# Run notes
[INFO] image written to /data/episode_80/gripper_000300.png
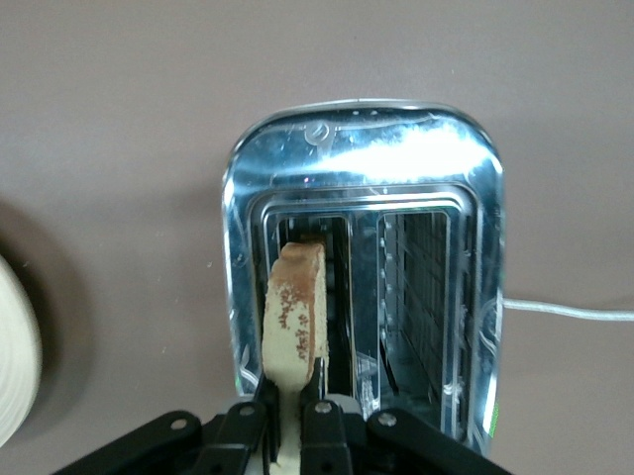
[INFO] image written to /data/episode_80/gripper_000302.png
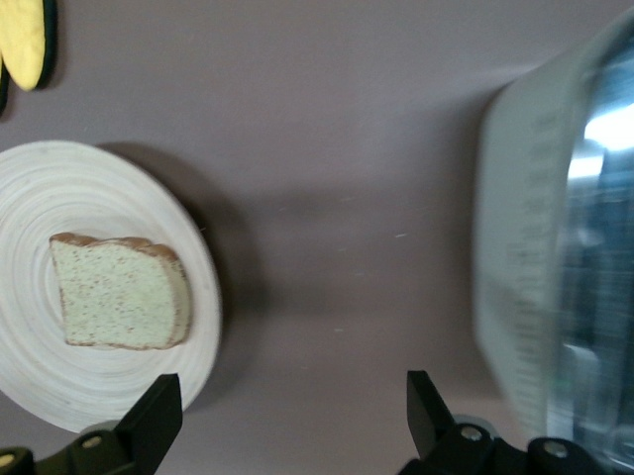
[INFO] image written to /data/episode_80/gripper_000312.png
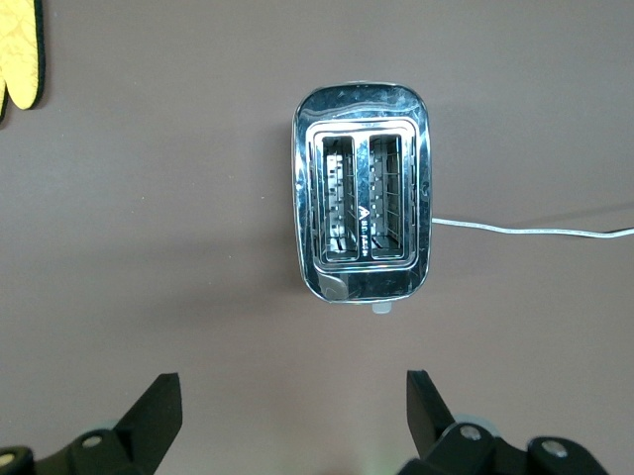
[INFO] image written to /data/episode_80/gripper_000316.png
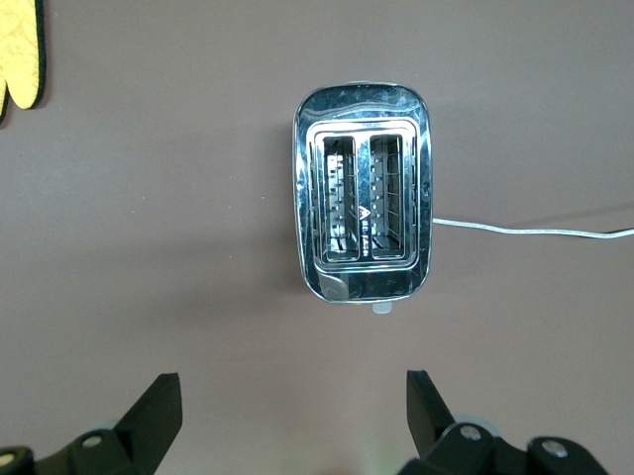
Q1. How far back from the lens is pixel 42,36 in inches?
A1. About 22.4 inches.

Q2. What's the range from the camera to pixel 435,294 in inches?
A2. About 25.0 inches.

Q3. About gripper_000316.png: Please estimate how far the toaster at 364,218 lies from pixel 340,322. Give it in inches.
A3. About 10.3 inches.

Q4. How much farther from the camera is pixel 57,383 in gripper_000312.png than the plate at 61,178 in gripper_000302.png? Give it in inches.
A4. 11.8 inches.

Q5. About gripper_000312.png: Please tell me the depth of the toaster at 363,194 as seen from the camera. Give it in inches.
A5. About 16.9 inches.

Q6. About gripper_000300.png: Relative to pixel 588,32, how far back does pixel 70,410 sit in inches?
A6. About 3.2 inches.

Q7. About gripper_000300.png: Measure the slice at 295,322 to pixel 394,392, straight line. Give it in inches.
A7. About 6.9 inches.

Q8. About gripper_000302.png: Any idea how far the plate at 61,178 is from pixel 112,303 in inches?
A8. About 5.0 inches.

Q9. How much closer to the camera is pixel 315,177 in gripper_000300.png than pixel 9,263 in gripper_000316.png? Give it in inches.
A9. 16.8 inches.

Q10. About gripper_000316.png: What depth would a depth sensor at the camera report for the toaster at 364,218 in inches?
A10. About 17.2 inches.

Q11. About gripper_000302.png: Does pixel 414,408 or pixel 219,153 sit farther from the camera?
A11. Pixel 219,153.

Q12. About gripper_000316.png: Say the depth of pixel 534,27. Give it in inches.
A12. About 22.4 inches.

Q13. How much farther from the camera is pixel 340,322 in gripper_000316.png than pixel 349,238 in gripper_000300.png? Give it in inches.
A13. 17.2 inches.

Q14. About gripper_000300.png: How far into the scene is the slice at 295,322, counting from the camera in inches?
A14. About 5.2 inches.

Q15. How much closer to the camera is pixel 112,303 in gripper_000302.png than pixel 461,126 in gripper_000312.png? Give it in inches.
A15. 8.5 inches.

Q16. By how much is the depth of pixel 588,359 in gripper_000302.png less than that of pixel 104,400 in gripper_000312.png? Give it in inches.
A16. 19.7 inches.

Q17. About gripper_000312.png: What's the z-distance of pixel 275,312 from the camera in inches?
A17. About 25.2 inches.

